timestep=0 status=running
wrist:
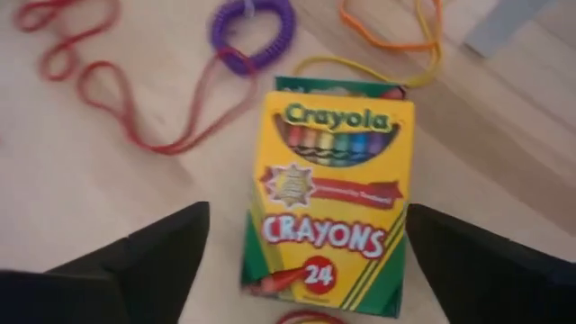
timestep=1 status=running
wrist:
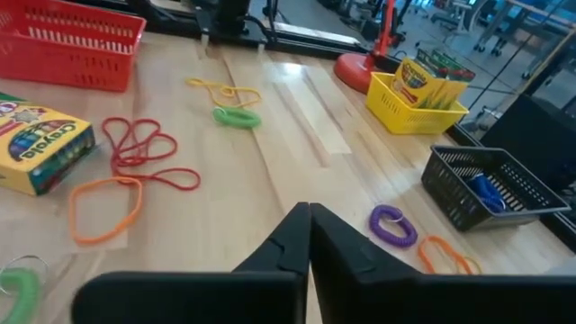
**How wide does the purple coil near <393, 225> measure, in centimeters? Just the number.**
5.3

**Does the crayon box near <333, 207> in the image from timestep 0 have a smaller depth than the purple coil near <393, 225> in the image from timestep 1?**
Yep.

